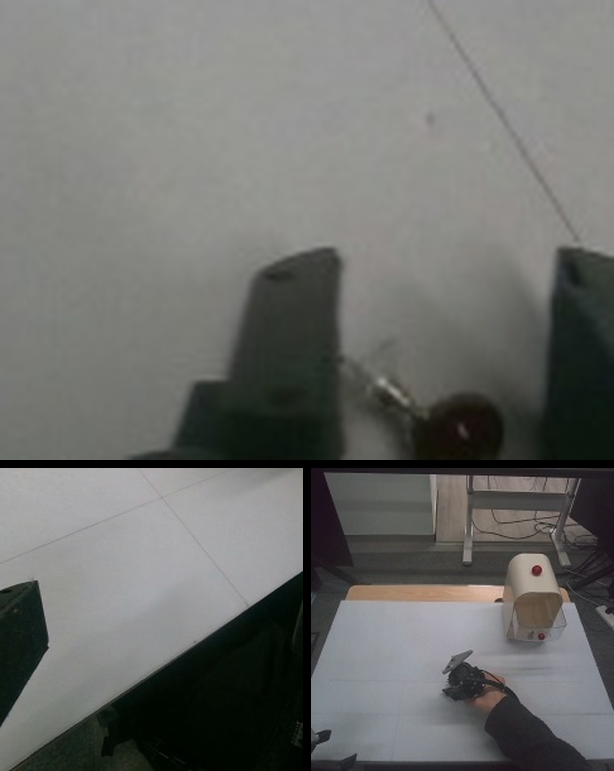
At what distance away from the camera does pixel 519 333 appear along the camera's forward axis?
0.366 ft

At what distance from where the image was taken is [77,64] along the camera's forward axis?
0.127 m

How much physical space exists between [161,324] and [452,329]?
3.4cm

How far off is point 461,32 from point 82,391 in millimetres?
65

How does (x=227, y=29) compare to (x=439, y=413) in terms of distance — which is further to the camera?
(x=227, y=29)

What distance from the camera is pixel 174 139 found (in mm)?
123

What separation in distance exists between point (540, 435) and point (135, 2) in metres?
0.076

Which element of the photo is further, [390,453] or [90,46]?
[90,46]

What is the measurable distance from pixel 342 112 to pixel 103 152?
30 millimetres

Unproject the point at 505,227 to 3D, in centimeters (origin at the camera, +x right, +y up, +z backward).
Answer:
(2.4, 0.0, -11.6)

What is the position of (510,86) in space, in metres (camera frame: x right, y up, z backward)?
(0.026, 0.018, -0.122)

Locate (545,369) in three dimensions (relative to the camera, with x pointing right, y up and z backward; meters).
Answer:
(0.028, -0.016, -0.110)

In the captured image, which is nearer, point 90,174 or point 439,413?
point 439,413

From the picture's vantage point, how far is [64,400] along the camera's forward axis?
0.112 meters

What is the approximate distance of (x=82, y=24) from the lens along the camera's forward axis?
0.424ft

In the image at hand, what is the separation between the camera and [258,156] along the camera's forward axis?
0.121 metres

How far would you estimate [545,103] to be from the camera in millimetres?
121

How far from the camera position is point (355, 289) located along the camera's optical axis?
4.51 inches

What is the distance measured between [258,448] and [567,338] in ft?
0.100

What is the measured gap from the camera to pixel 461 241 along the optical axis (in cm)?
11.6
